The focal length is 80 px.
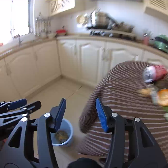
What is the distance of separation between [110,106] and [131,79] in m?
0.13

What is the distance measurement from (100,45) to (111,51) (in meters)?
0.14

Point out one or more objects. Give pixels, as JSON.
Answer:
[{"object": "window", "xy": [9, 17]}, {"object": "orange packet", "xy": [165, 99]}]

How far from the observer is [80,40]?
892 millimetres

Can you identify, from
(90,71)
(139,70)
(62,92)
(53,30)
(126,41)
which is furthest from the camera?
(53,30)

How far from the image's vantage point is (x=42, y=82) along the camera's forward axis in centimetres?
117.7

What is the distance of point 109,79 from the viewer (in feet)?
0.75

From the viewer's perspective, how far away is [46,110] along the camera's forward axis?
91.9 cm

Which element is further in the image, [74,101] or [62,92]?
[62,92]

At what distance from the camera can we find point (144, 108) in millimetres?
131

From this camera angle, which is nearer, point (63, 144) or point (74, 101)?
point (63, 144)

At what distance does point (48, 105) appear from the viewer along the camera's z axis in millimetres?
1004

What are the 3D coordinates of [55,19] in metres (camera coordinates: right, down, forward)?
(-0.658, -1.524, 1.337)

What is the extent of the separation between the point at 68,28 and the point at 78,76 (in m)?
1.20

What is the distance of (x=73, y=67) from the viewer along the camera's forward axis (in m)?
1.21

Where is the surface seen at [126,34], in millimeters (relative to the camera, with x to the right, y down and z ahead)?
(475, -541, 663)

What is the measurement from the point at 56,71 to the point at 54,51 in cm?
37.5

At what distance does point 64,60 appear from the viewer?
124.8 cm
